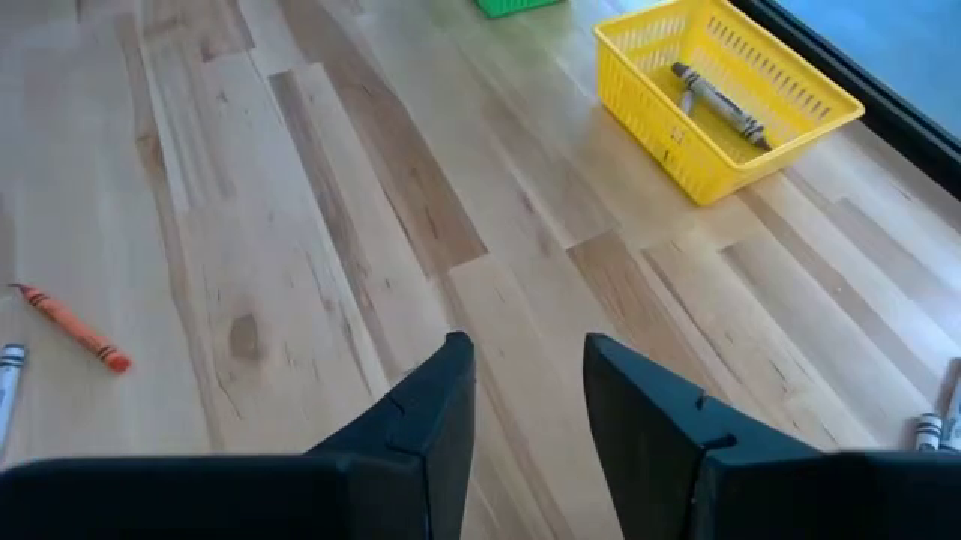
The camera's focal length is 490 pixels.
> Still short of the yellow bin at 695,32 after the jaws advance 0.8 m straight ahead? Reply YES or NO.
NO
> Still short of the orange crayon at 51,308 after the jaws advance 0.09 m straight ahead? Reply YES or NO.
YES
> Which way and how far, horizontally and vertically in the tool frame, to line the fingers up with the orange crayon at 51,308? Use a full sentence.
The in-plane displacement from the gripper axis to the orange crayon at 51,308 amounts to 10.4 in to the left and 2.5 in down.
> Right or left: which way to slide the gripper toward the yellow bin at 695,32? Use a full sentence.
Relative to the gripper, the yellow bin at 695,32 is on the right.
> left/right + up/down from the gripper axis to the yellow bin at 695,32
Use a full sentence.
The alignment correction needed for the yellow bin at 695,32 in the gripper's frame is 6.0 in to the right and 3.8 in up.
